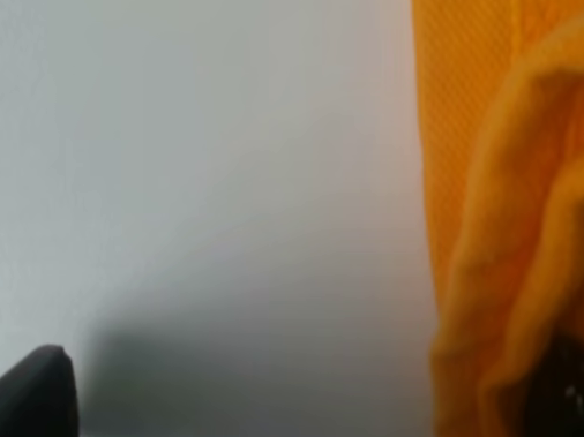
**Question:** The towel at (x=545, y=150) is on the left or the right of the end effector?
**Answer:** Right

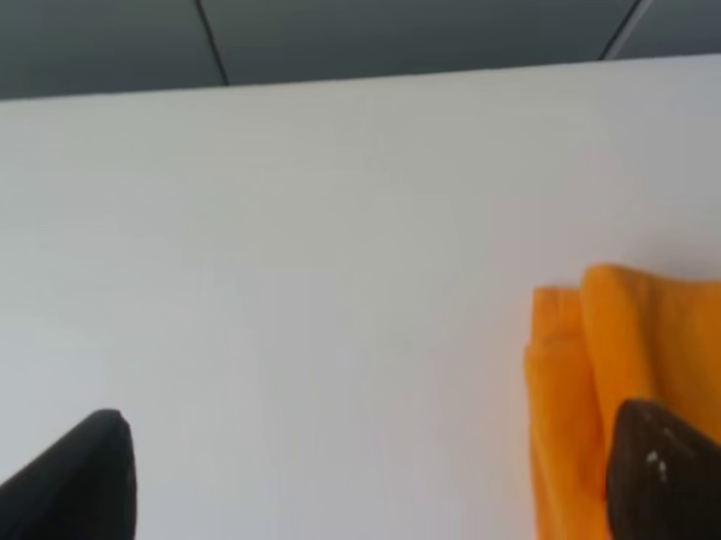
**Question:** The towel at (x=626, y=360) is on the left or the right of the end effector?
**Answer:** Right

